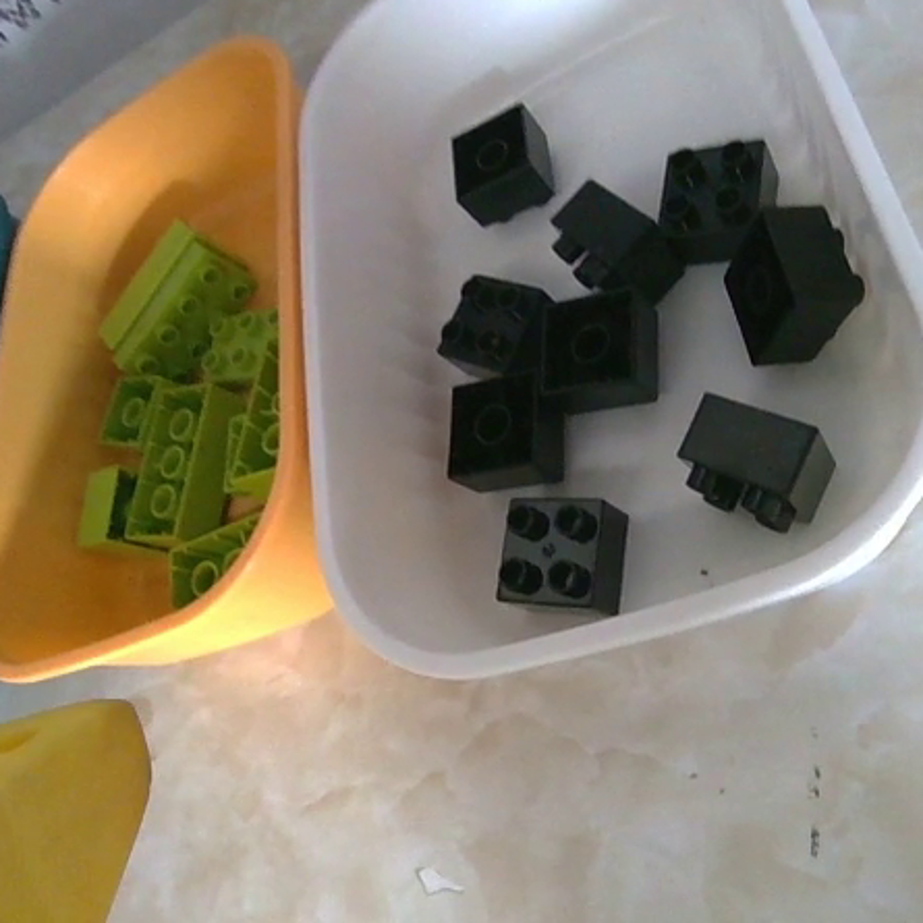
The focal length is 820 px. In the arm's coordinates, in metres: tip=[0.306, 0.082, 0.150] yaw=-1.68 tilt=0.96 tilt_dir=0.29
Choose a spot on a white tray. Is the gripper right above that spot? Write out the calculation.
White tray: pixel (650, 42)
Going straight down, the gripper lands at: (811, 761)
Error right in the image ≈ -0.022 m
Error up in the image ≈ 0.249 m
Image right, in the arm's axes = (cos(yaw), sin(yaw)) = (cos(-1.68), sin(-1.68)) = (-0.109, -0.994)
Image up, in the arm's axes = (-sin(yaw), cos(yaw)) = (0.994, -0.109)
Move = error right × image right + error up × image up = -0.022 × (-0.109, -0.994) + 0.249 × (0.994, -0.109) = (0.250, -0.005) m
New position = tip + move = (0.306, 0.082) + (0.250, -0.005) = (0.556, 0.077) m
Length of the move = √(0.250² + (-0.005)²) = 0.250 m
Lined up (within 0.02 m)? 0.250 ≥ 0.02, so no
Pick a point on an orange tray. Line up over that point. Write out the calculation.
Orange tray: pixel (202, 150)
Going straight down, the gripper lands at: (811, 761)
Error right in the image ≈ -0.231 m
Error up in the image ≈ 0.266 m
Image right, in the arm's axes = (cos(yaw), sin(yaw)) = (cos(-1.68), sin(-1.68)) = (-0.109, -0.994)
Image up, in the arm's axes = (-sin(yaw), cos(yaw)) = (0.994, -0.109)
Move = error right × image right + error up × image up = -0.231 × (-0.109, -0.994) + 0.266 × (0.994, -0.109) = (0.290, 0.201) m
New position = tip + move = (0.306, 0.082) + (0.290, 0.201) = (0.596, 0.283) m
Length of the move = √(0.290² + 0.201²) = 0.353 m
Lined up already (within 0.02 m)? 0.353 ≥ 0.02, so no
